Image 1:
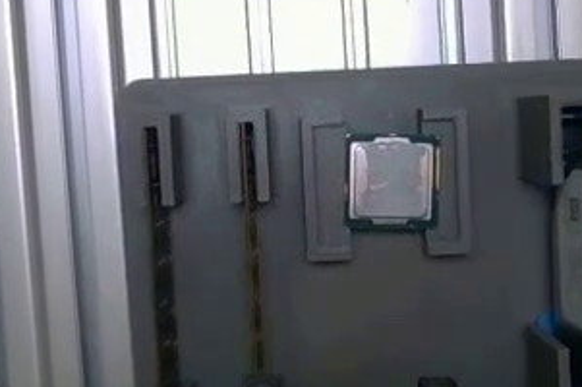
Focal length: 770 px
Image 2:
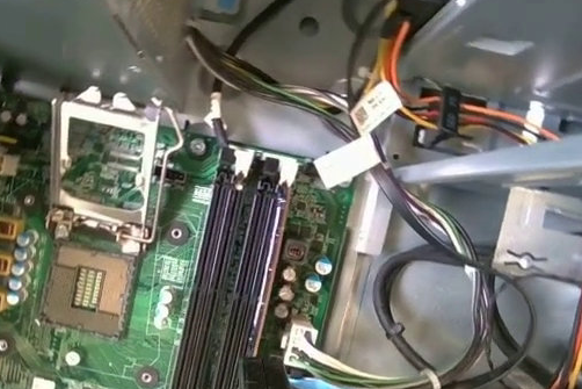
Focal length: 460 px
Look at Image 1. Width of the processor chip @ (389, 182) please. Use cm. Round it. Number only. 3
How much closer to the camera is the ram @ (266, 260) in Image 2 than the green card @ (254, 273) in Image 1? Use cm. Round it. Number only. 8
